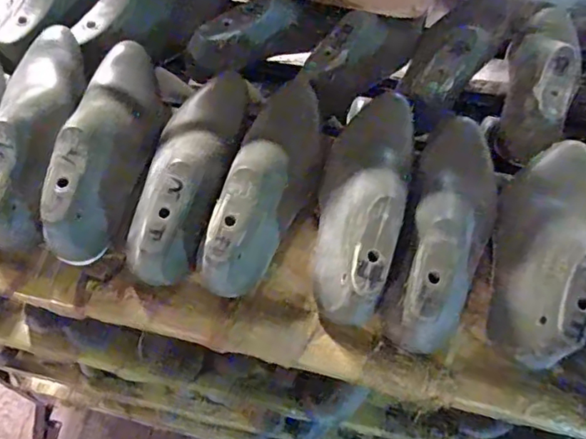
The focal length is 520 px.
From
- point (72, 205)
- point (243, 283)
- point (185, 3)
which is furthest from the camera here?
point (185, 3)

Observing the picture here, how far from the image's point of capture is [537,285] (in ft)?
1.444

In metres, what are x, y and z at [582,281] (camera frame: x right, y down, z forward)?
(0.207, 0.044, 0.417)

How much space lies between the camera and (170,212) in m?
0.394

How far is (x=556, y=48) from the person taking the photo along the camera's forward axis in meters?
0.601

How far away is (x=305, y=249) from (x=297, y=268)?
1.9 centimetres

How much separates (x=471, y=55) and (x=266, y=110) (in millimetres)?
252

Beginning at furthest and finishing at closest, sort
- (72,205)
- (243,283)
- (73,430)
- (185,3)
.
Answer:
(73,430), (185,3), (243,283), (72,205)

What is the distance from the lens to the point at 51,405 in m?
1.191

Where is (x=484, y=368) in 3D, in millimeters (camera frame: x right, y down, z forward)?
(151, 119, 454)

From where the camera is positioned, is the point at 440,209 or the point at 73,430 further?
the point at 73,430

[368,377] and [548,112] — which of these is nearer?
[368,377]

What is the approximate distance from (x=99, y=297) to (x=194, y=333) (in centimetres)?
8.4

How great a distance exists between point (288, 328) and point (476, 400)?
15.7 cm

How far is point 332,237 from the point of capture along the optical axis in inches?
17.56

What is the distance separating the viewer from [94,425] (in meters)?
1.274

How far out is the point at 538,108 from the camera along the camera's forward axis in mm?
582

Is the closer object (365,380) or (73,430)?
(365,380)

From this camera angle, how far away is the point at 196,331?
1.380 ft

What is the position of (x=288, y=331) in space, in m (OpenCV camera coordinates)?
(-0.006, 0.091, 0.434)

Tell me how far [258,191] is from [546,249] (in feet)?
0.770

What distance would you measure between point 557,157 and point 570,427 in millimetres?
239

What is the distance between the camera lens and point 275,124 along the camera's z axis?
1.688 feet
